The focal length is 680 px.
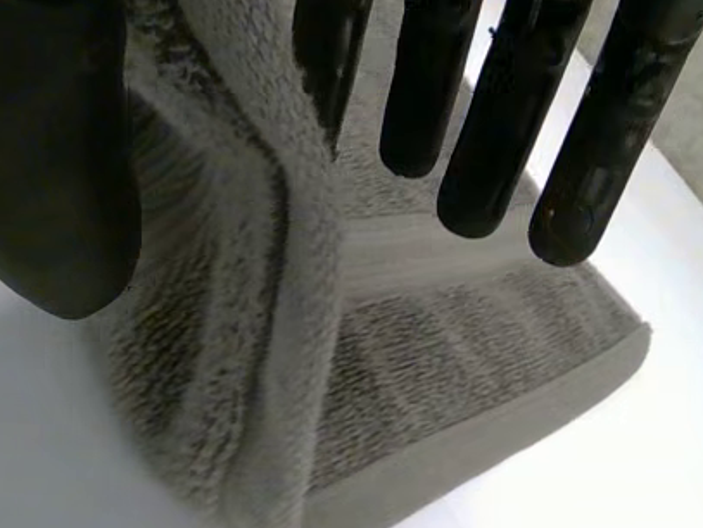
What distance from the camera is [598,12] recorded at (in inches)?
25.54

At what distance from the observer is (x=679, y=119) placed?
2.091 feet

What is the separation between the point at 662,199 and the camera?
23.14 inches

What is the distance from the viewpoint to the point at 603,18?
2.123ft

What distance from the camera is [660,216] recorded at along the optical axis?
1.853 ft
